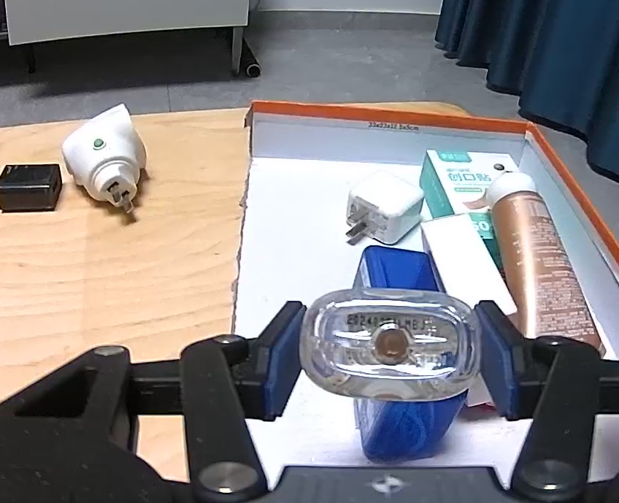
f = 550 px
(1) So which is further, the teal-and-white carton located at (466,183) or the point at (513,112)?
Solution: point at (513,112)
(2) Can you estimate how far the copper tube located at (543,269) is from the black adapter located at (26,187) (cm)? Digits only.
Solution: 33.6
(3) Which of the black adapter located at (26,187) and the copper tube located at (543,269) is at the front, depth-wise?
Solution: copper tube
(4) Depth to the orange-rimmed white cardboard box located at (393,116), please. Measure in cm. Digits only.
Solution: 39.4
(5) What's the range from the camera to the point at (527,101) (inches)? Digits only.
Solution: 52.9
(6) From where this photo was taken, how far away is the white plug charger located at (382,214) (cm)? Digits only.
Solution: 33.5
